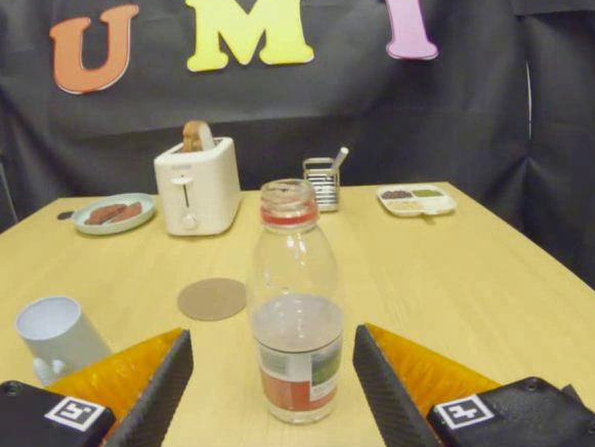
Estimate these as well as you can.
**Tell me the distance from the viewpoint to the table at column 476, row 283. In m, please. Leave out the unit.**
0.424

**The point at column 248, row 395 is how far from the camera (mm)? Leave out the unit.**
292

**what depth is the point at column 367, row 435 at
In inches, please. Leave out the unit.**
9.5

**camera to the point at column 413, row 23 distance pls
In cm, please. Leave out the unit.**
74.4

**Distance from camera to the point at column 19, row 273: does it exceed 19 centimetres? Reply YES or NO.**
YES.

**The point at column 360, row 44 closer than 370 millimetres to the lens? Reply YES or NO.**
NO.

